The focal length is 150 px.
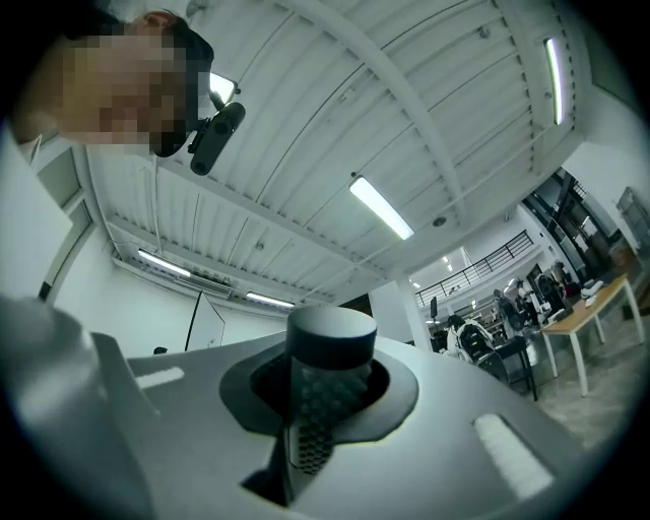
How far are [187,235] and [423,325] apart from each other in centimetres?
427.2

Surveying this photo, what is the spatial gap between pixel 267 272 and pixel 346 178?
7.876 ft

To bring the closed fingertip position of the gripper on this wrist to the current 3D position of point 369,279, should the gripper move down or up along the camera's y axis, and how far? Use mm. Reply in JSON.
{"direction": "down", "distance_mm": 524}

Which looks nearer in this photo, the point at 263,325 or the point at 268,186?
the point at 268,186

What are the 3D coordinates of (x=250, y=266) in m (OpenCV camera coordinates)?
(-1.498, 0.237, 2.883)

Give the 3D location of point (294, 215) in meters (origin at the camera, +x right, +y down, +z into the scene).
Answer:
(-0.421, -0.522, 2.002)

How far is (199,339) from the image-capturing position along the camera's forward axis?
3.310ft

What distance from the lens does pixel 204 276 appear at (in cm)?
307.9

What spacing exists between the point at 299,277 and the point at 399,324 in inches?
98.73

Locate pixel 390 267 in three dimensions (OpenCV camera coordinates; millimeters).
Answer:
(1403, 278, 3160)

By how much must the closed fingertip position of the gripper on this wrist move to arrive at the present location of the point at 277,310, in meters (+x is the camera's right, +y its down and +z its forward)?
(-1.433, 1.628, 4.277)

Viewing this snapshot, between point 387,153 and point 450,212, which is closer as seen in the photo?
point 387,153

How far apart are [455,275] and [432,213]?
571.4cm

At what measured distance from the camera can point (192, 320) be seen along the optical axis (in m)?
0.904

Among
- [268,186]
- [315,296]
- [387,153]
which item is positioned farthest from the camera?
[315,296]

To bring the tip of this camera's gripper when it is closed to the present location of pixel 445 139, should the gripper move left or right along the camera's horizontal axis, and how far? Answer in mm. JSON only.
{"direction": "right", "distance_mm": 1348}

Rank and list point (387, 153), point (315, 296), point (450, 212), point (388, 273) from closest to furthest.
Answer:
point (387, 153) → point (450, 212) → point (388, 273) → point (315, 296)

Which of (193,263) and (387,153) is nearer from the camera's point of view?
(387,153)

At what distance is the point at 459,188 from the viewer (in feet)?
4.958

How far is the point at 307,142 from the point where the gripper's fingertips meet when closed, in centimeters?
165.2

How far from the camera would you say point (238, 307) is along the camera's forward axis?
362.7 centimetres

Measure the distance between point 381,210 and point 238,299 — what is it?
417.8 centimetres

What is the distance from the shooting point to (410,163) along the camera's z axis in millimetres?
1472

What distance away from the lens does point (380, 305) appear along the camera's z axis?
3341mm

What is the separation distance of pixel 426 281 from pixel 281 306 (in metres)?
6.405

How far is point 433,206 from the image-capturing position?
6.467 feet

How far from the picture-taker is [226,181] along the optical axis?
151.6 cm
